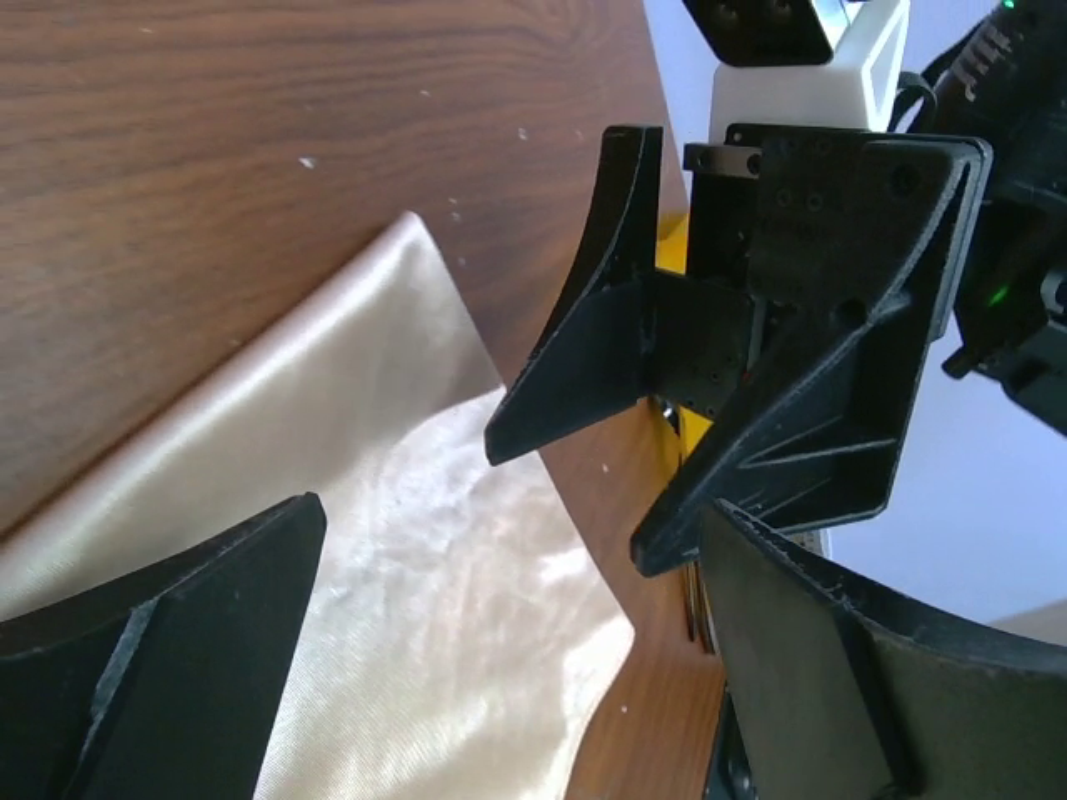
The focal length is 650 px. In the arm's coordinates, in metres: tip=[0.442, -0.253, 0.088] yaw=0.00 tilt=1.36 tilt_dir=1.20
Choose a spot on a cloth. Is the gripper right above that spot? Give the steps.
Cloth: at (469, 637)
Where the gripper would land: (284, 531)
Error right in the picture ≈ 0.094 m
Error up in the picture ≈ -0.032 m
Picture right, in the arm's axes = (cos(yaw), sin(yaw)) = (cos(0.00), sin(0.00)) = (1.000, 0.000)
Picture up, in the arm's axes = (-sin(yaw), cos(yaw)) = (0.000, 1.000)
Move = error right × picture right + error up × picture up = 0.094 × (1.000, 0.000) + (-0.032) × (0.000, 1.000) = (0.094, -0.032) m
Goal = tip + move = (0.442, -0.253) + (0.094, -0.032) = (0.536, -0.285) m
Length of the move = √(0.094² + (-0.032)²) = 0.099 m
Lined up (within 0.02 m)? 0.099 ≥ 0.02, so no
